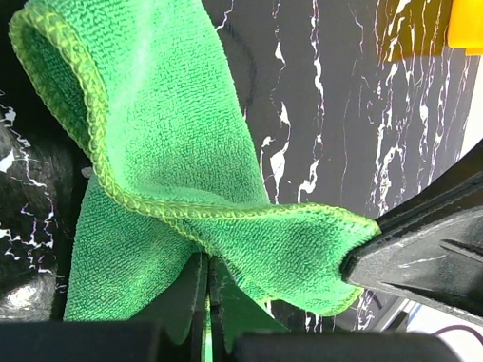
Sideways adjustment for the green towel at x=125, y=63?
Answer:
left 2.2 centimetres
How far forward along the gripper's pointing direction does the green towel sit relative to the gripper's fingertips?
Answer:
~1.2 centimetres
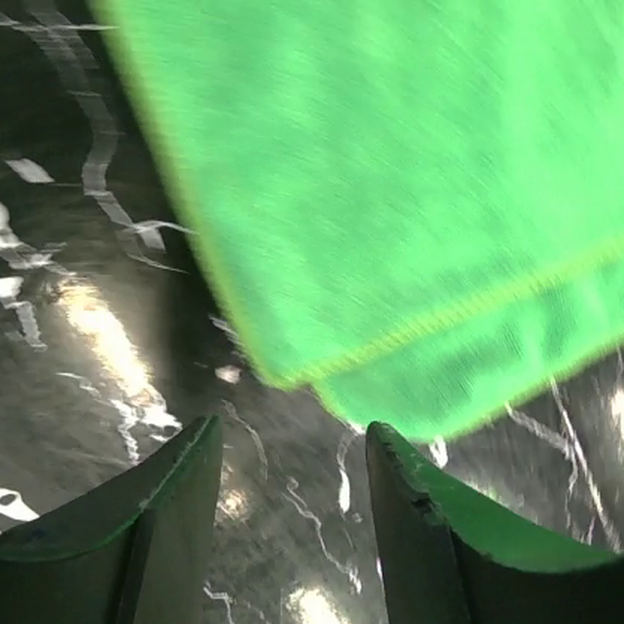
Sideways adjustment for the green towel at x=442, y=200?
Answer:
right 5.2 centimetres
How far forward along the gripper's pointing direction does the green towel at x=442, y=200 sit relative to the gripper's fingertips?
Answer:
~9.8 centimetres
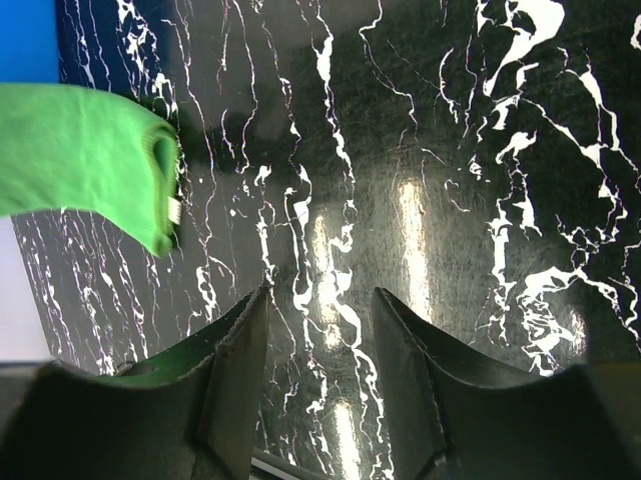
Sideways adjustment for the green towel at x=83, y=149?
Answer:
left 25.9 centimetres
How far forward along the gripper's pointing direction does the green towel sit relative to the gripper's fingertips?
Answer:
~27.0 centimetres
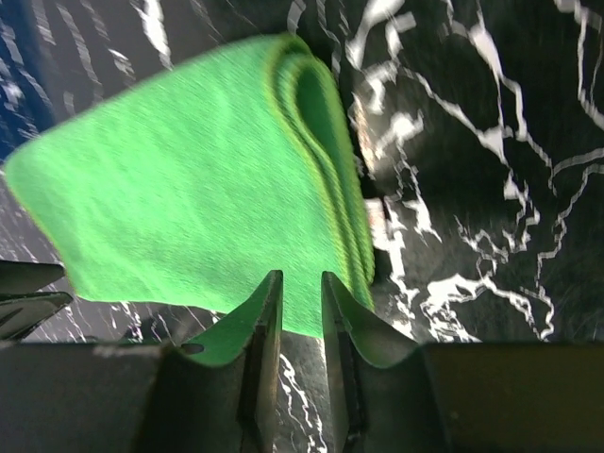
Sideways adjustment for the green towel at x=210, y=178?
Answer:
left 4.8 centimetres
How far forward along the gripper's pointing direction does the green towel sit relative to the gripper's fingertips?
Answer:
~6.6 centimetres
